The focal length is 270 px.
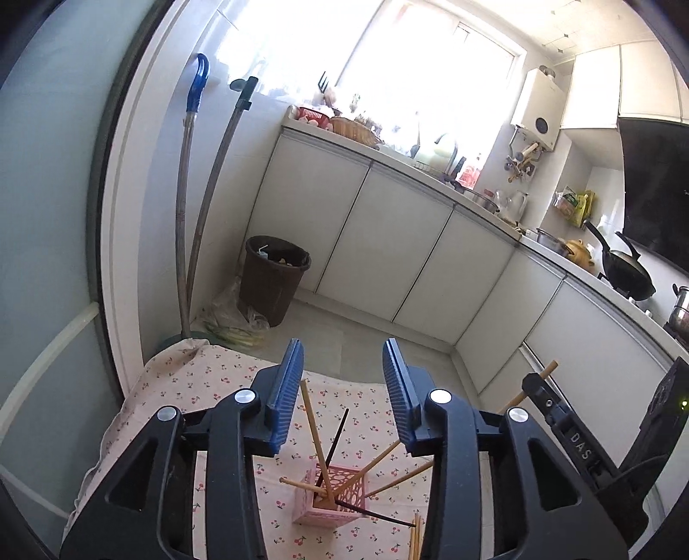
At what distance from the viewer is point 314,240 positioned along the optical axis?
1.136 m

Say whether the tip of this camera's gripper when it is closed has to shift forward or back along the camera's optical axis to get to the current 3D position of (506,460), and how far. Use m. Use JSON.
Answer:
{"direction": "back", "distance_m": 0.077}

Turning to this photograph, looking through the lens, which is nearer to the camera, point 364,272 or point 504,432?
point 504,432

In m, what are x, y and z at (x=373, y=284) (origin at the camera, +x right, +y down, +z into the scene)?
(0.135, 0.011, 1.217)

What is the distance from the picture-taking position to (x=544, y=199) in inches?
49.57

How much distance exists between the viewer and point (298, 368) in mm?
102

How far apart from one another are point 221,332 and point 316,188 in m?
0.673

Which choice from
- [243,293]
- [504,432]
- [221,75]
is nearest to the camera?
[504,432]

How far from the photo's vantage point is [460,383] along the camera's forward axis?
47.05 inches

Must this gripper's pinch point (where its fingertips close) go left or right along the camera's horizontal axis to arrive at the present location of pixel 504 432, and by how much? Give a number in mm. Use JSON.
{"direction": "right", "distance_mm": 50}

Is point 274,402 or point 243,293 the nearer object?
point 274,402

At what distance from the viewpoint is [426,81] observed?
134.0cm

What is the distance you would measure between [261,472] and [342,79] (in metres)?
1.935

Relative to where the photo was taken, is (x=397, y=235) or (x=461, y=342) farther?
(x=461, y=342)

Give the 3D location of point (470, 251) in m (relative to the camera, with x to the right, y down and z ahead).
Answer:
(0.580, -0.138, 1.130)

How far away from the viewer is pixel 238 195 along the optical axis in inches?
33.94

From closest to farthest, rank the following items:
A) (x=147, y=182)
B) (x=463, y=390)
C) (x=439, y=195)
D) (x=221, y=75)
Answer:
(x=147, y=182), (x=221, y=75), (x=439, y=195), (x=463, y=390)

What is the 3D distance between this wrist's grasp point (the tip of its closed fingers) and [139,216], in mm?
307

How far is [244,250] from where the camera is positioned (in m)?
1.131

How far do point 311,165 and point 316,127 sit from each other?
16.2cm

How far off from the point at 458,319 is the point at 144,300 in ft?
4.354

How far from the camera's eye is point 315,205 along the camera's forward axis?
1.075 m

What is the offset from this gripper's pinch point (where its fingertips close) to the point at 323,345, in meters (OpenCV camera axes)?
(-0.087, 0.232, 0.953)

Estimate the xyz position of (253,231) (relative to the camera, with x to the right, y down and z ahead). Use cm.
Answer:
(-40.6, -22.4, 112.9)

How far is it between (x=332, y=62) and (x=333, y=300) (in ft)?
4.175

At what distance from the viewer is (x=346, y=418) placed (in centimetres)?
47.1
